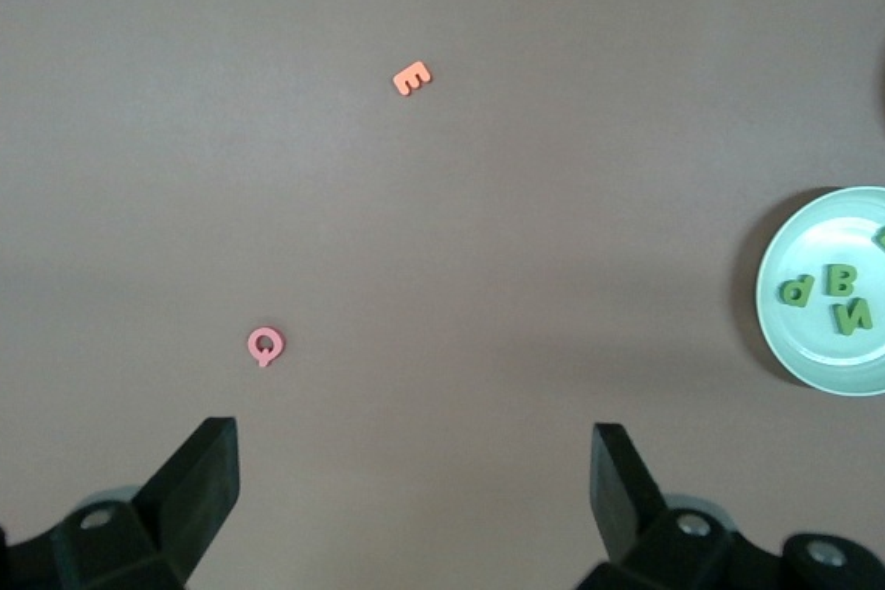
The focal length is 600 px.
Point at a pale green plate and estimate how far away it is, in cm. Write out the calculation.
Position in the image: (874, 360)
Edges: (850, 188), (850, 395)
Size in the image = 395 - 188 = 207 px
Real size ~ 19.5 cm
Depth = focal length * real size / size in the image = 600 * 19.5 / 207 = 56.5 cm
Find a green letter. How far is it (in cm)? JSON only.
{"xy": [854, 317], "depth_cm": 57.3}
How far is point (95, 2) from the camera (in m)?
0.568
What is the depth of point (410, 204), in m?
0.579
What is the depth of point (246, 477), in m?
0.595
